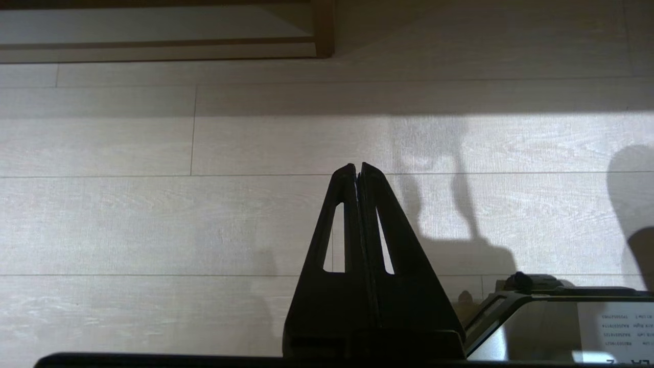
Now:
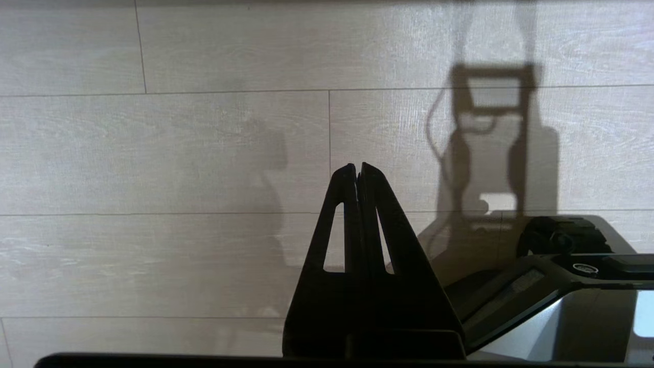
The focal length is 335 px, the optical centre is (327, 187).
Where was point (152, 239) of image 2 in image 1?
[172, 299]
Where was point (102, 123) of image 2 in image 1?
[151, 198]
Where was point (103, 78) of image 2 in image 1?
[160, 164]
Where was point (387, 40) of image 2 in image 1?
[375, 139]
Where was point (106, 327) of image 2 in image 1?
out of view
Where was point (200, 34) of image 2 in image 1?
[238, 134]
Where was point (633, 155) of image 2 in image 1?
[581, 226]
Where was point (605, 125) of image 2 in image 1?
[551, 202]
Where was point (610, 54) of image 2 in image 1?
[541, 150]
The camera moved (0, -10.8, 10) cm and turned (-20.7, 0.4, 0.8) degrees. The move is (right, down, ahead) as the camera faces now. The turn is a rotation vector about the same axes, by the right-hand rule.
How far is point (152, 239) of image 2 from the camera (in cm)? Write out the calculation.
Same point in image 1: (172, 299)
Lens distortion: small
With the camera's turn undone = (172, 299) rotated by (20.7, -0.4, -0.8) degrees = (178, 176)
Parallax in y = 176 - 239 = -63 px
Pixels from centre = 176 - 187 = -11 px
Depth = (focal length × move down - pixels from centre × move ahead) / parallax = (335 × (-10.8) - (-11) × 10) / (-63) = (-3618 - (-110)) / (-63) = -3508 / (-63) = 55.7 cm
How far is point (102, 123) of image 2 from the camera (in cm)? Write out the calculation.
Same point in image 1: (151, 198)
Lens distortion: small
With the camera's turn undone = (151, 198) rotated by (20.7, -0.4, -0.8) degrees = (138, 75)
Parallax in y = 75 - 123 = -48 px
Pixels from centre = 75 - 187 = -112 px
Depth = (focal length × move down - pixels from centre × move ahead) / parallax = (335 × (-10.8) - (-112) × 10) / (-48) = (-3618 - (-1120)) / (-48) = -2498 / (-48) = 52.0 cm
